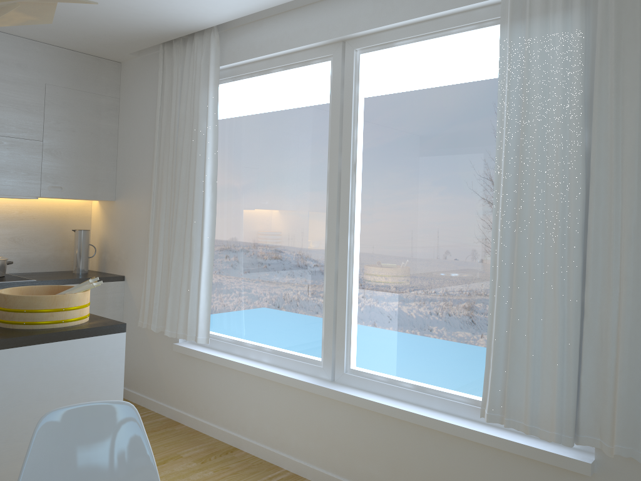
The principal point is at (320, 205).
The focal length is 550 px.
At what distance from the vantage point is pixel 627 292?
2.01m

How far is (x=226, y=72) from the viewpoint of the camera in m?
3.81

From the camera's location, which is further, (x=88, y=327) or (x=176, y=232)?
(x=176, y=232)

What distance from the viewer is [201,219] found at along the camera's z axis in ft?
12.3

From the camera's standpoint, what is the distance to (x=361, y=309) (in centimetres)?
302

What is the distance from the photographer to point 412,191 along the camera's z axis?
284cm

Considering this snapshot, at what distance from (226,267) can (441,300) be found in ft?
5.31

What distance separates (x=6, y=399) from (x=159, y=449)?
152cm

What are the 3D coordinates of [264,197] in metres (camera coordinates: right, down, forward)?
(-0.36, -0.05, 3.56)

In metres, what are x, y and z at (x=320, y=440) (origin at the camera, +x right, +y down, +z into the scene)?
(0.00, 1.29, 3.04)

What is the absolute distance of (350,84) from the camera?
3.10m

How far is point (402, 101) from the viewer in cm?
290

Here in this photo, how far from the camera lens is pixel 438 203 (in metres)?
2.74

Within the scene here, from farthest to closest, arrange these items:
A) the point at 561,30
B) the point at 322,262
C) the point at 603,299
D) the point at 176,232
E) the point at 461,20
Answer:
the point at 176,232 → the point at 322,262 → the point at 461,20 → the point at 561,30 → the point at 603,299

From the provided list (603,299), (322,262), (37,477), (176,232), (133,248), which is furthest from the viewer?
(133,248)

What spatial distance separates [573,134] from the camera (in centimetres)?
216

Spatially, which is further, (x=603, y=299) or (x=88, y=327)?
(x=88, y=327)

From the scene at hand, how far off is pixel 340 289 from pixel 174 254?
4.35ft

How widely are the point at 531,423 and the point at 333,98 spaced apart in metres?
1.92

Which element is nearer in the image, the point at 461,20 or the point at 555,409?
the point at 555,409

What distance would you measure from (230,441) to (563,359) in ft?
7.34

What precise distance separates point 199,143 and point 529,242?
2.31 m

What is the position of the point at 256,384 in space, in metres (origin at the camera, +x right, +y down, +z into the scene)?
(-0.39, 1.09, 3.40)
